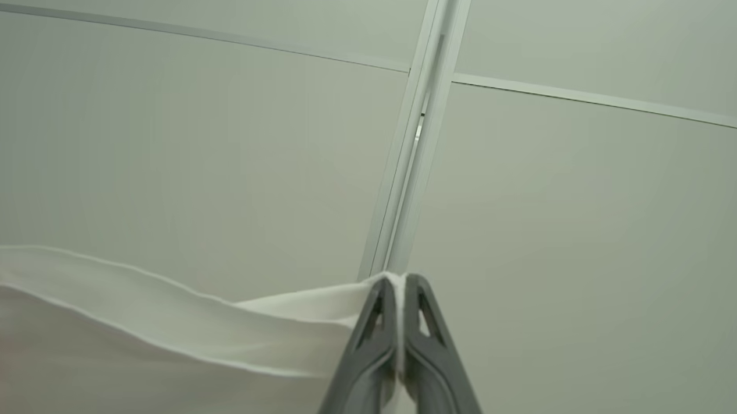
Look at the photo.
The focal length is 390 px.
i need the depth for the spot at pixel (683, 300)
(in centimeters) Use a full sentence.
Seen from the camera, the spot at pixel (683, 300) lies at a depth of 50.1 centimeters.
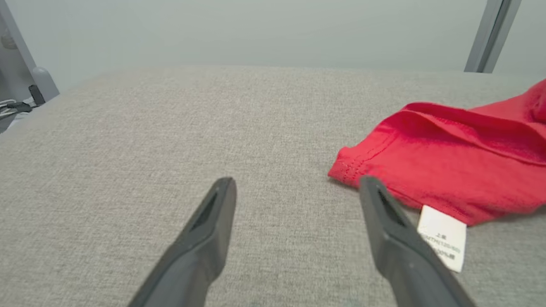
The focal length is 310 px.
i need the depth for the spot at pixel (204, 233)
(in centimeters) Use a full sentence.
Seen from the camera, the spot at pixel (204, 233) lies at a depth of 7.9 centimeters.
